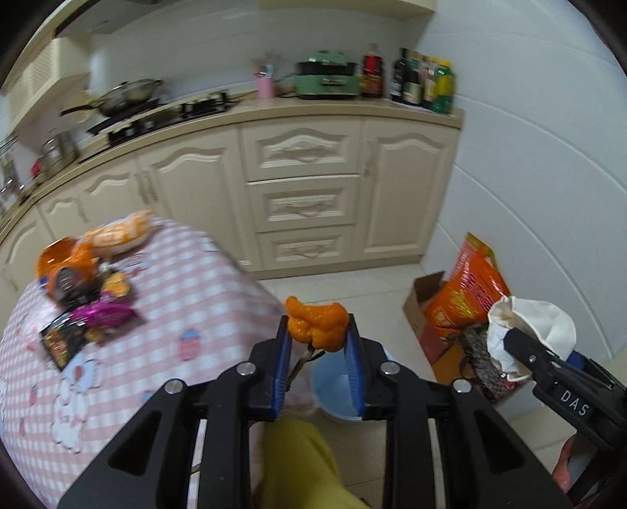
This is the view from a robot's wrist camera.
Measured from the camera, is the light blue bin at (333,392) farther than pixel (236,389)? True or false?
true
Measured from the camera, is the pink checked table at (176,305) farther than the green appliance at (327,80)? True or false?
false
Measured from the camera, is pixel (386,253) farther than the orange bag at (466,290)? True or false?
true
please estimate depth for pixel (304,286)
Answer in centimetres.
114.9
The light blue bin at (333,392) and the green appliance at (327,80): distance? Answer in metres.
1.102
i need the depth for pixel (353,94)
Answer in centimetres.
72.4
